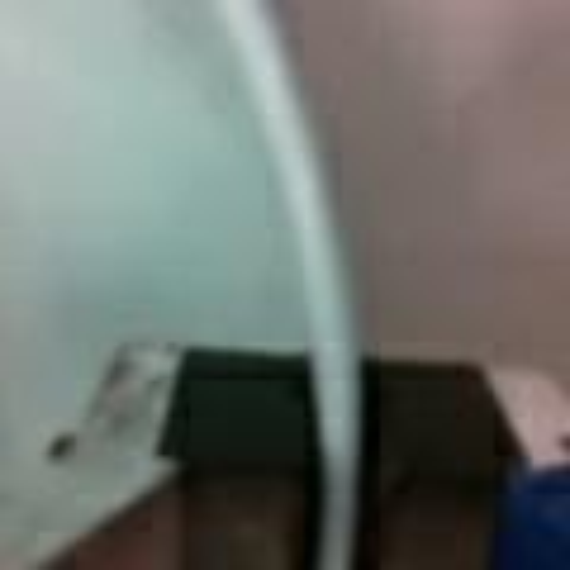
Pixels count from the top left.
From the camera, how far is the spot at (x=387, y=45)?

106 millimeters

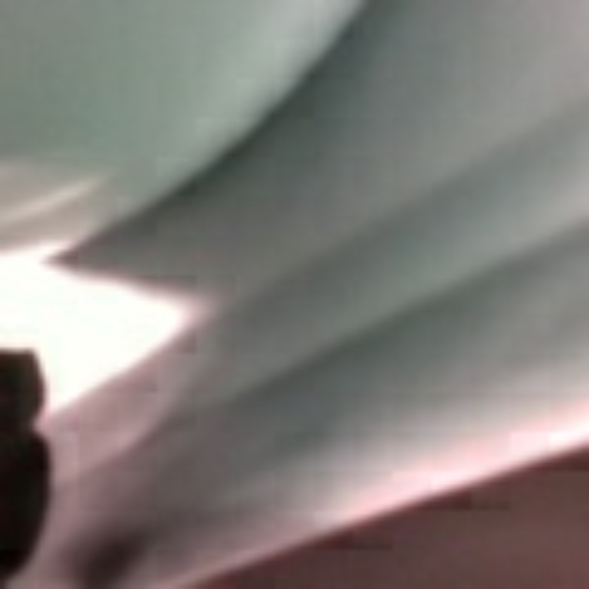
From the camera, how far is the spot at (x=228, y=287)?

66 millimeters

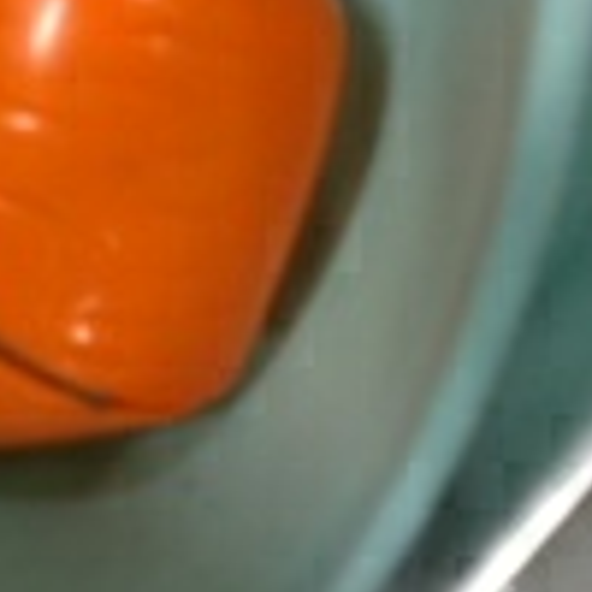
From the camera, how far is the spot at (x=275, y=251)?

69 millimeters

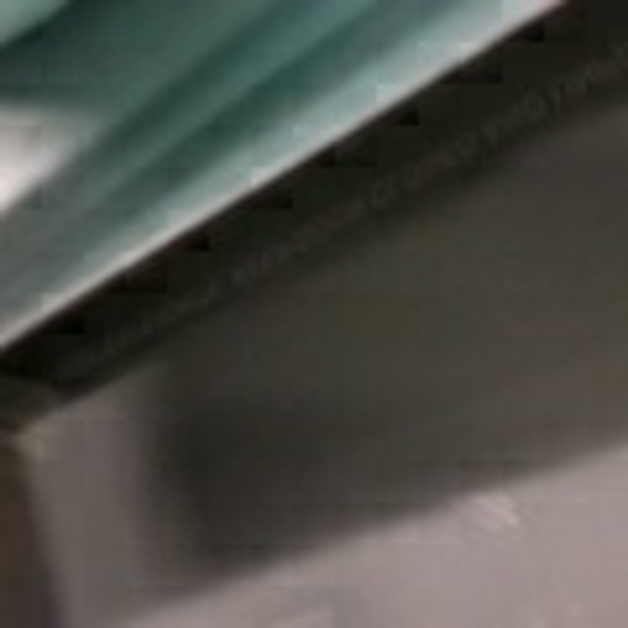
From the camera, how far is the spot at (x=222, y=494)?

155 millimeters

